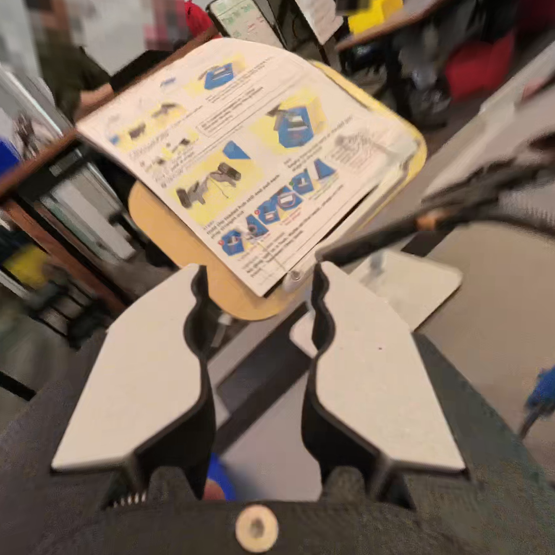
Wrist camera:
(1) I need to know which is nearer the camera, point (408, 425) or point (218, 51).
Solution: Point (408, 425) sits closer.
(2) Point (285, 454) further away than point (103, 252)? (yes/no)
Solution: no
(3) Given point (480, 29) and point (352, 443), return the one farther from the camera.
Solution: That would be point (480, 29).
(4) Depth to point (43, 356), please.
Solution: 305.6 cm, roughly.
